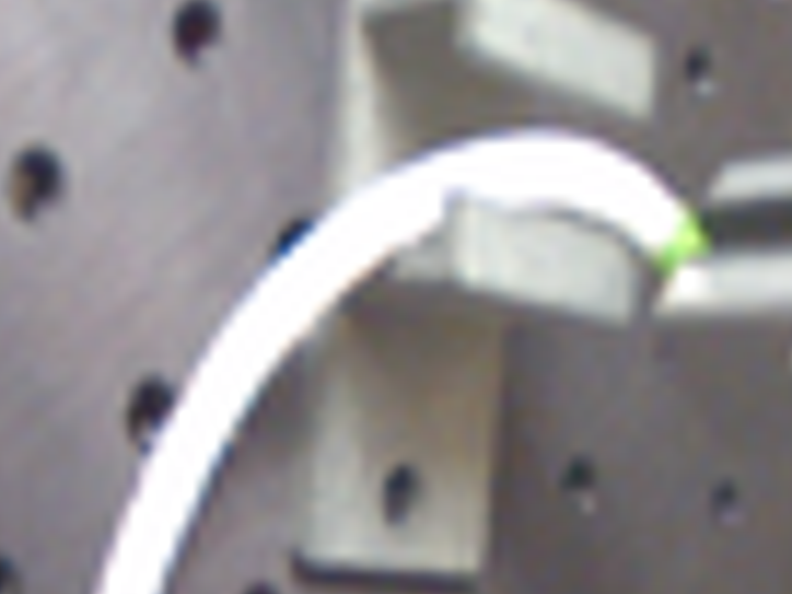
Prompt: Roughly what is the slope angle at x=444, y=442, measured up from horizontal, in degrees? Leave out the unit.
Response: 1

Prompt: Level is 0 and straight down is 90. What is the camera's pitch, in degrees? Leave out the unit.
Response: 55

